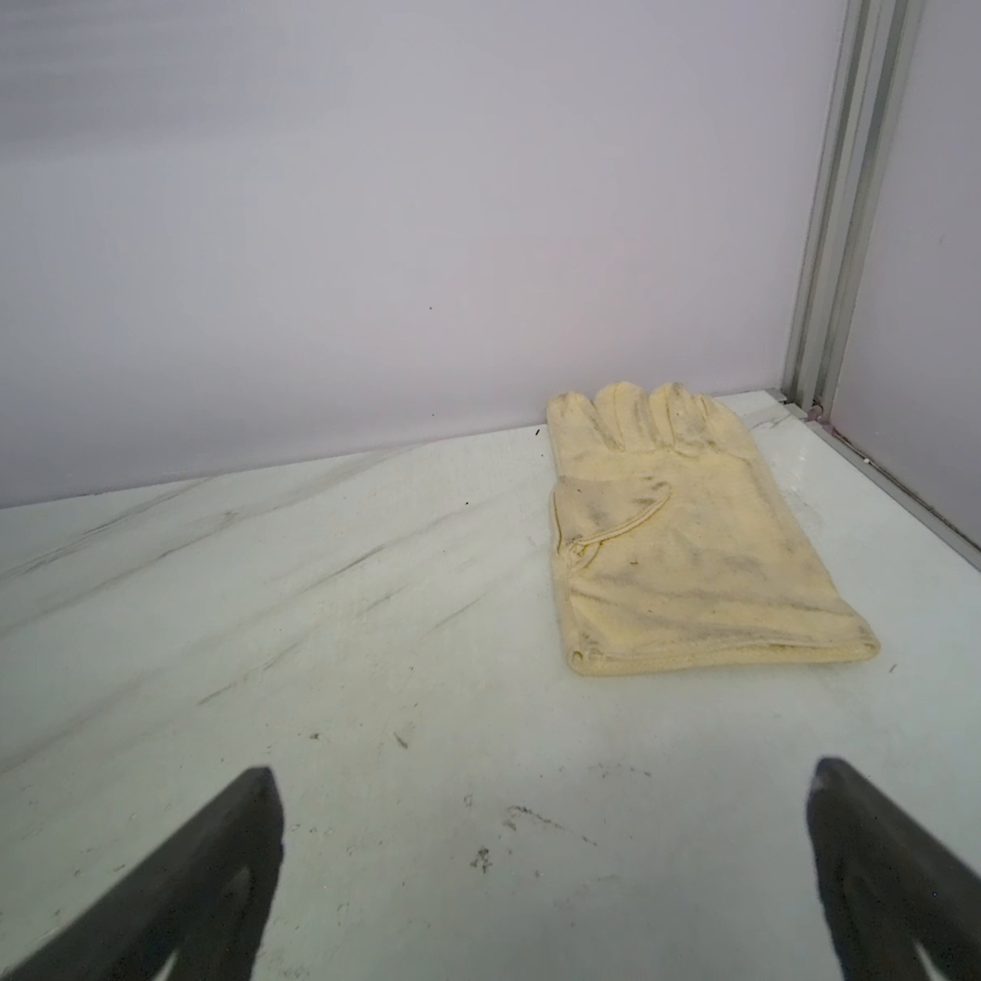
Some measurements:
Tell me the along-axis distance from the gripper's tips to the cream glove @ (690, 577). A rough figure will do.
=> Around 6 in
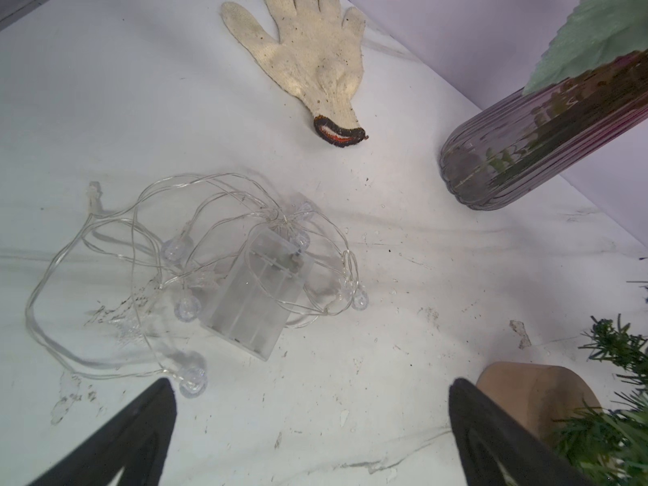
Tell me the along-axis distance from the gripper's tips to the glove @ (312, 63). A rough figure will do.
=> Around 11 in
